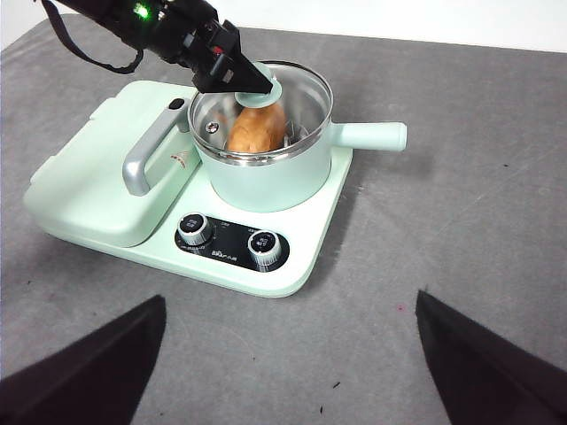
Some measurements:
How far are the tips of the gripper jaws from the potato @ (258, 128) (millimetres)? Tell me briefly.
The separation between the fingertips and the potato @ (258, 128) measures 329 mm.
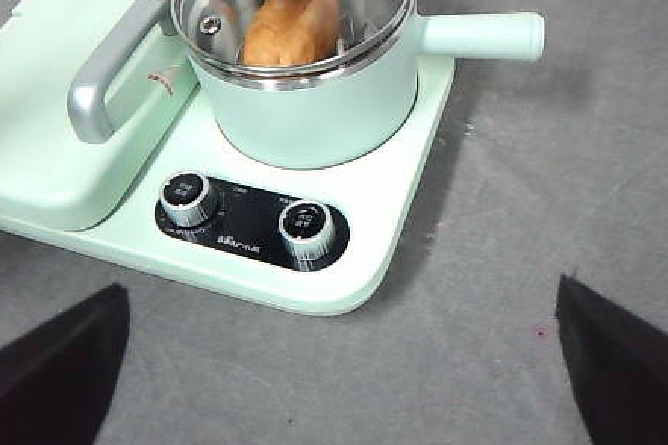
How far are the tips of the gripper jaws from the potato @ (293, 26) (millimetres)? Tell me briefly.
The separation between the fingertips and the potato @ (293, 26) measures 330 mm.
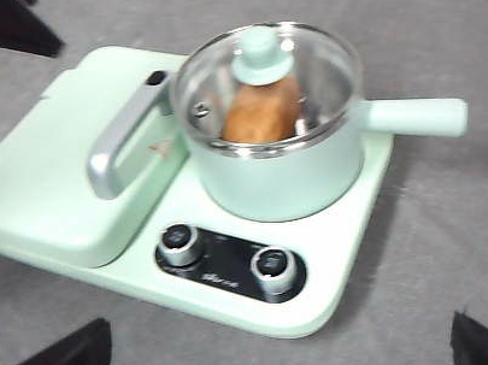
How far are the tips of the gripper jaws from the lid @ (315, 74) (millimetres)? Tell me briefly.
The separation between the fingertips and the lid @ (315, 74) measures 383 mm.
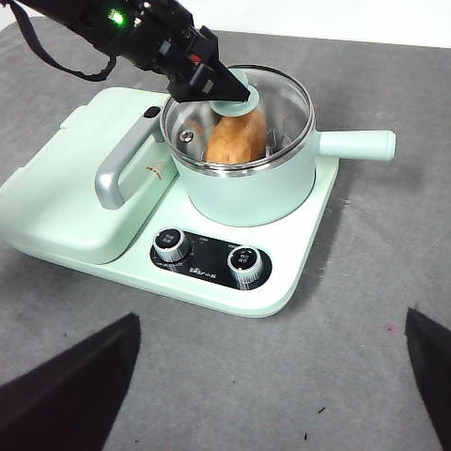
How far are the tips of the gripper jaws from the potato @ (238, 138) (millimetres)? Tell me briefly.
The separation between the fingertips and the potato @ (238, 138) measures 330 mm.
